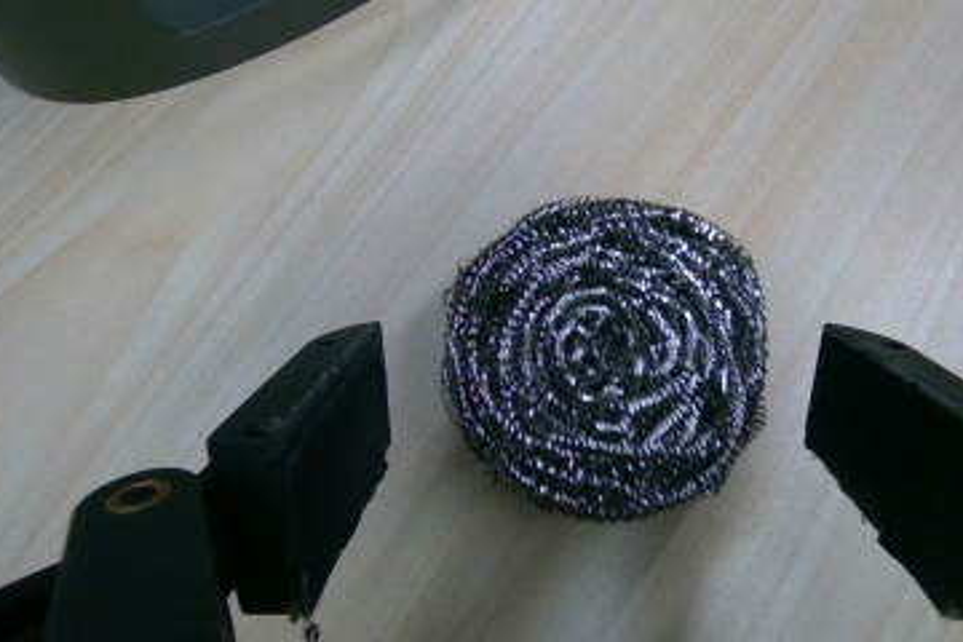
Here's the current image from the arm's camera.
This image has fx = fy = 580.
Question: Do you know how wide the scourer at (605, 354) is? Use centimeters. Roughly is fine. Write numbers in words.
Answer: Five centimetres.

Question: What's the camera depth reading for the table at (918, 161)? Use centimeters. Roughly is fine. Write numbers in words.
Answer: Fifteen centimetres.

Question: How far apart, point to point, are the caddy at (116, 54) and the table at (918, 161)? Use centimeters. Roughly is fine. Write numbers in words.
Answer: Nineteen centimetres.

